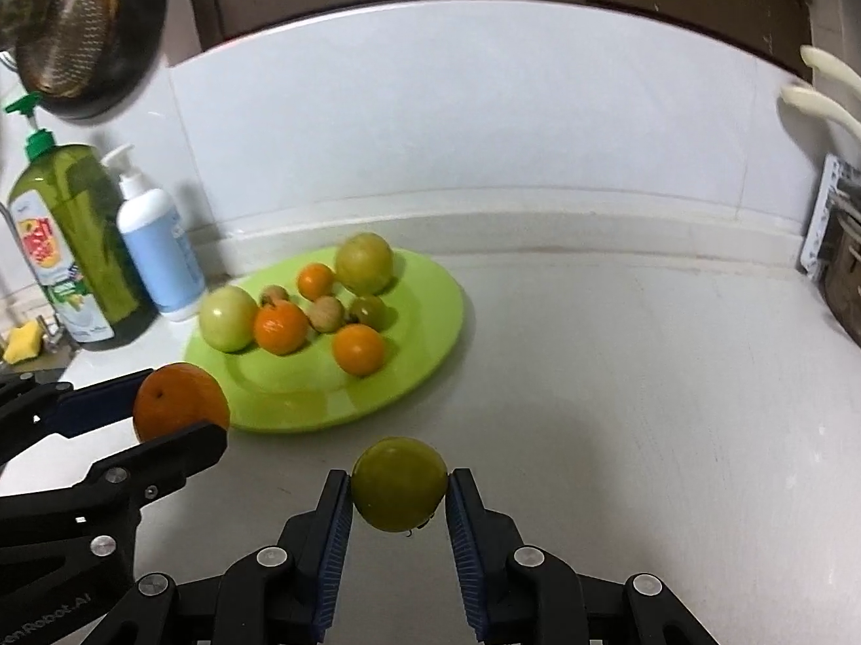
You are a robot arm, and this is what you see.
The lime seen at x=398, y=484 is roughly 2.7 centimetres across.
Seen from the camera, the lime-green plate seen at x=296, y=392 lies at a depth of 26.3 centimetres.
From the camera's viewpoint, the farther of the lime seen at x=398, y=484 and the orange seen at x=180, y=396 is the orange.
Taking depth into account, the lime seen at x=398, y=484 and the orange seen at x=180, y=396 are 8.7 centimetres apart.
